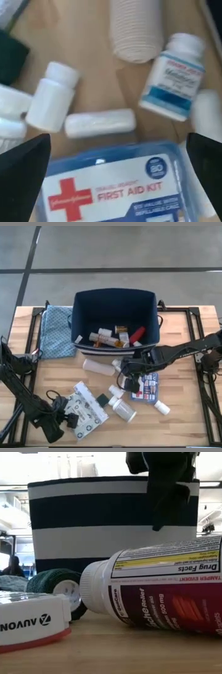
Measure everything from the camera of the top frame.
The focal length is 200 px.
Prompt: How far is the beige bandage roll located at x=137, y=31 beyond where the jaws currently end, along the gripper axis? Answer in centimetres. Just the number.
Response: 11.6

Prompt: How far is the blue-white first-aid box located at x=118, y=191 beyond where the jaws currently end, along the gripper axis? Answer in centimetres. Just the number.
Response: 5.9

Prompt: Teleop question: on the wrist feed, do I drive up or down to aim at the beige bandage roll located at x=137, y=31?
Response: up

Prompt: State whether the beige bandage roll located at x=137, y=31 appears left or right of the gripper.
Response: right

